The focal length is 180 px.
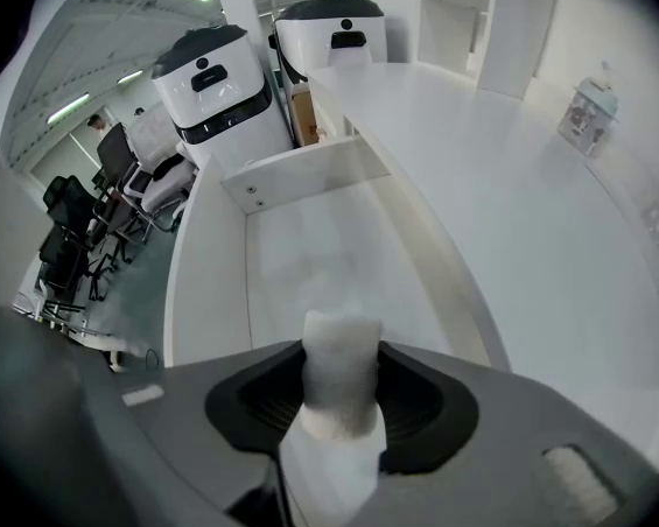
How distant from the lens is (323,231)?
0.781ft

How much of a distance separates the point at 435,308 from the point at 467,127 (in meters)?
0.204

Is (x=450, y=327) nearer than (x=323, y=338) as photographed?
No

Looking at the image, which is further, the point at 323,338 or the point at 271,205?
the point at 271,205

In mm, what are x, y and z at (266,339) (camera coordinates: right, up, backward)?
(-74, -89, -194)

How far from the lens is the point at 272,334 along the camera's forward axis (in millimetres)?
196

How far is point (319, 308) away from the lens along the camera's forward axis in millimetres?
199

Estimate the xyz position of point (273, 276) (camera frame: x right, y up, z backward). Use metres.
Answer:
(-0.072, -0.017, -0.225)

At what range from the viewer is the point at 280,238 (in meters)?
0.246

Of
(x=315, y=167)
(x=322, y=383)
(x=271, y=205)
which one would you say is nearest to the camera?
(x=322, y=383)

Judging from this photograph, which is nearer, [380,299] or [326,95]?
[380,299]

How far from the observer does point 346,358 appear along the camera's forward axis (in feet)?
0.278

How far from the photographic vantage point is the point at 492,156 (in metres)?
0.104

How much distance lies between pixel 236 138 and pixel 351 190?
848 millimetres

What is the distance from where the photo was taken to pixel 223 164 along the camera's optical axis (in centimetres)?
79.7

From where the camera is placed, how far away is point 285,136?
0.860m

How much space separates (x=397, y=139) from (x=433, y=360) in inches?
6.52

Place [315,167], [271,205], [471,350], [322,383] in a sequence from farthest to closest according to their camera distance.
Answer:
1. [271,205]
2. [315,167]
3. [471,350]
4. [322,383]

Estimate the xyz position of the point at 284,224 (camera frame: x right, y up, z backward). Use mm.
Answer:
(-68, 57, -254)

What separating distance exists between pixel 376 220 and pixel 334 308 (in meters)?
0.128

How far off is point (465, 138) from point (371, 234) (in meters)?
0.154

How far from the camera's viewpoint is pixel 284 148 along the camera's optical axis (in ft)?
2.914

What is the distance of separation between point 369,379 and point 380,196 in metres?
0.236
